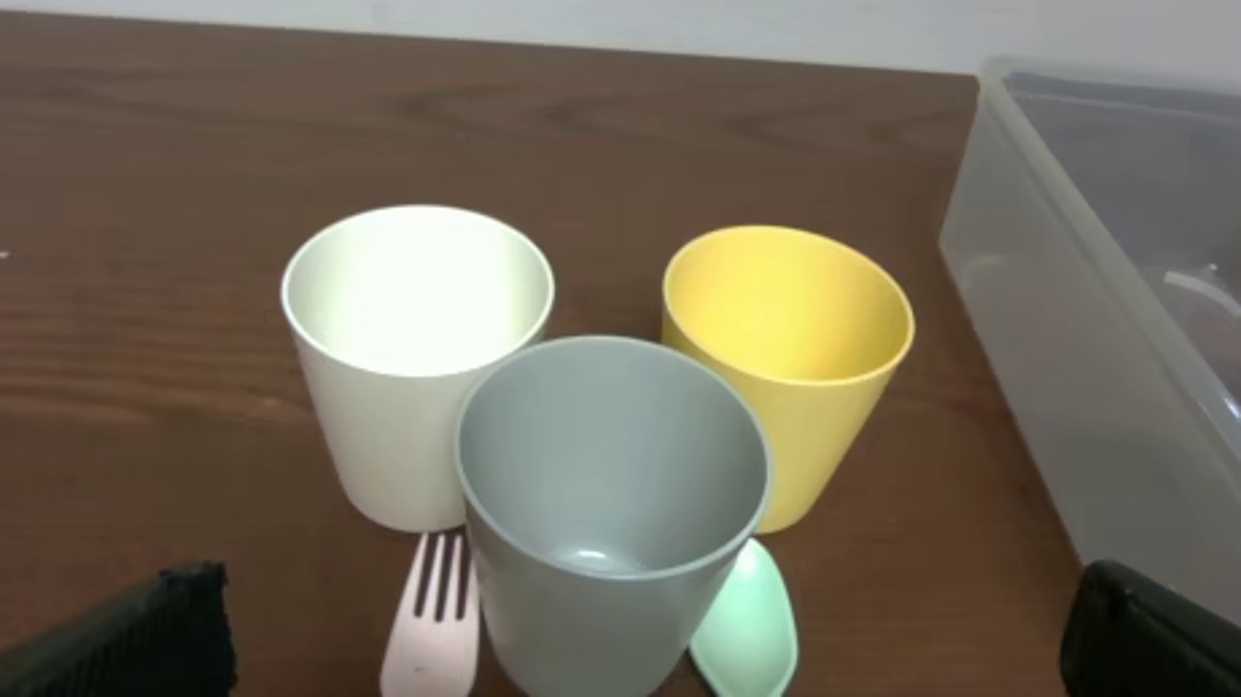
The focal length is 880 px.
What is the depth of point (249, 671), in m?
0.240
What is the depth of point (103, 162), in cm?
42.5
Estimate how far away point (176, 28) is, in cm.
55.2
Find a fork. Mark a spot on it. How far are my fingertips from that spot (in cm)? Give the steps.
Where the fingertips would meet: at (629, 610), depth ~ 9.5 cm
Fork: at (423, 679), depth ~ 24.2 cm
Forward = object depth - fingertip depth = 24.2 - 9.5 = 14.7 cm
Right of the fingertips ~ -5.9 cm
Down from the fingertips ~ 7.1 cm
Total distance = sqrt(forward**2 + right**2 + down**2) = sqrt(14.7**2 + (-5.9)**2 + 7.1**2) = 17.4 cm
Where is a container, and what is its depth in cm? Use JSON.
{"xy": [1212, 248], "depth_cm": 45.0}
